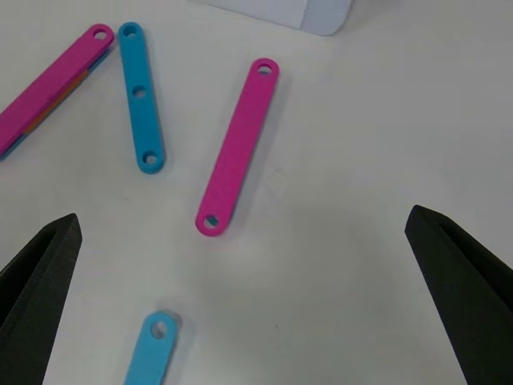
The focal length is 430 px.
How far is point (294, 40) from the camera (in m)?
0.305
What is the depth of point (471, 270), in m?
0.093
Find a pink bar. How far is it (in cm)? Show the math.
Position in the image: (215, 213)
Edges: (223, 142), (253, 152)
Size in the image = √((253 - 223)² + (152 - 142)²) = 32 px
True size ≈ 2.0 cm
Depth = focal length × true size / size in the image = 430 × 2.0 / 32 = 26.9 cm
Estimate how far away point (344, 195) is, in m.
0.274
